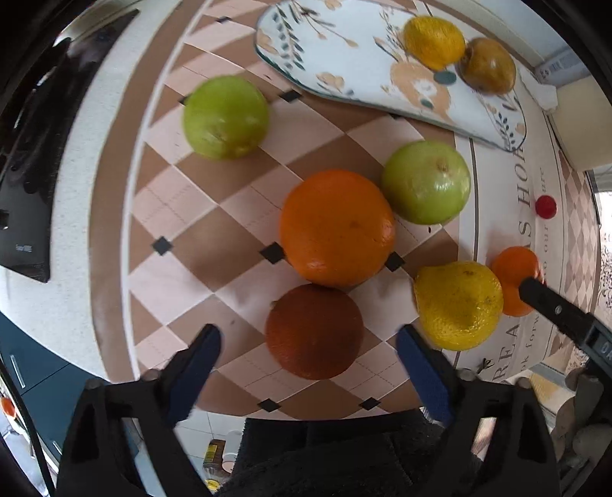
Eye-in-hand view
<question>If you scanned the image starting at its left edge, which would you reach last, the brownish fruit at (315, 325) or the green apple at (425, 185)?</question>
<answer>the green apple</answer>
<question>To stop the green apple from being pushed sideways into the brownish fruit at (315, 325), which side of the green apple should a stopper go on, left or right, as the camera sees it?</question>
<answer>left</answer>
